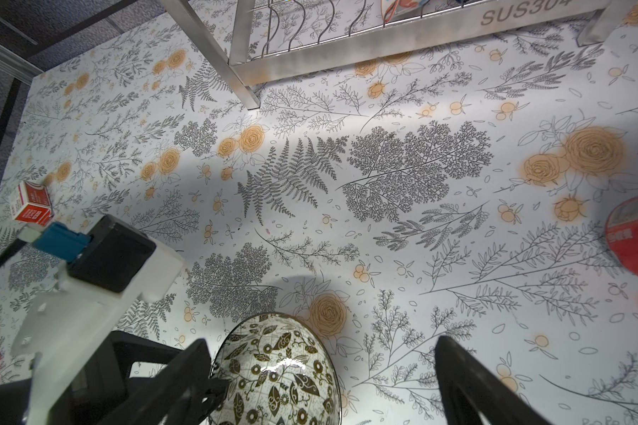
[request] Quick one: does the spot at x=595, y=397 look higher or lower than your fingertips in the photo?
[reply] Lower.
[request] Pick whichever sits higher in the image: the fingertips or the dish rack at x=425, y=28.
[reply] The dish rack at x=425, y=28.
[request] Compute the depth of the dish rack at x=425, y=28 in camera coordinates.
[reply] 231 mm.
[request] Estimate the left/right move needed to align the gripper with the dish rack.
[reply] 99 mm to the right.
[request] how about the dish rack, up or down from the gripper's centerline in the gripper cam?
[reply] Up.
